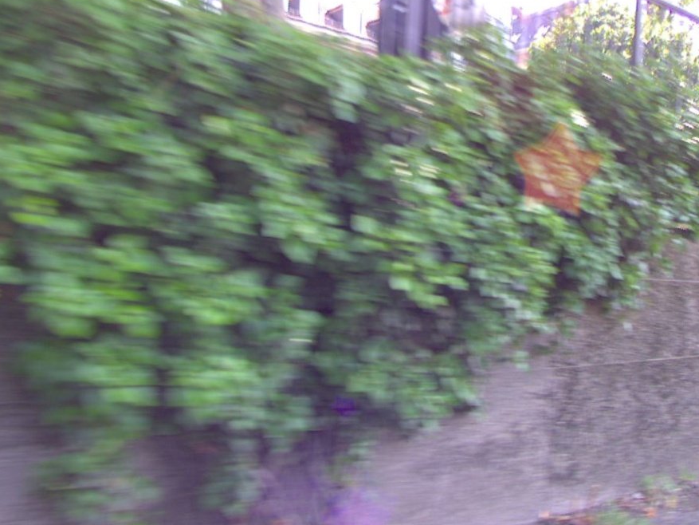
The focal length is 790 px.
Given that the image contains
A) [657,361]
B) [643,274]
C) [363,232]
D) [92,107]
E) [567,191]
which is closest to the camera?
[92,107]

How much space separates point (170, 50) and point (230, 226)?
58 cm

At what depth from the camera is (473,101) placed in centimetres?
356

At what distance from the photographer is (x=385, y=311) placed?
3.36m

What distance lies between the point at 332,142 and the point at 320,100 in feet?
0.75

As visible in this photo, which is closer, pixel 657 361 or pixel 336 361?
pixel 336 361

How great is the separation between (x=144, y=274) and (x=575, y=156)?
7.36ft

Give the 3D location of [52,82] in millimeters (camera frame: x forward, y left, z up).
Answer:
(2620, 947, 551)

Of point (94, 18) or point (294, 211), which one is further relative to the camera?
point (294, 211)

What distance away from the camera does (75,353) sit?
2.50 metres

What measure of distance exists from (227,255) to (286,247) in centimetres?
44

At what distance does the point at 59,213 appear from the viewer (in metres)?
2.43

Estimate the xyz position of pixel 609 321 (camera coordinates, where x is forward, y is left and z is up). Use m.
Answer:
(4.78, -1.61, -0.35)

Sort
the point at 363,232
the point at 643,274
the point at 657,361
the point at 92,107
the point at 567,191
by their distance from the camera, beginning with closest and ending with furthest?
the point at 92,107, the point at 363,232, the point at 567,191, the point at 643,274, the point at 657,361

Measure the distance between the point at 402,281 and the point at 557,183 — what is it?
1.23 metres

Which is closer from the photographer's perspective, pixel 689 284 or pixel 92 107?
pixel 92 107

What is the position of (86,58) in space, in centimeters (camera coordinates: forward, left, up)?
(260, 83, 62)

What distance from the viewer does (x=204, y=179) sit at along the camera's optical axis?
2900mm

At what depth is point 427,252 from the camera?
119 inches

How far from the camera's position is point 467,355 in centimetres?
340

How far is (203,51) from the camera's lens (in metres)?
2.86

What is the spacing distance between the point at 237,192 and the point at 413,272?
2.30 feet

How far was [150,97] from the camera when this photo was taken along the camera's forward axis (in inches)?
106
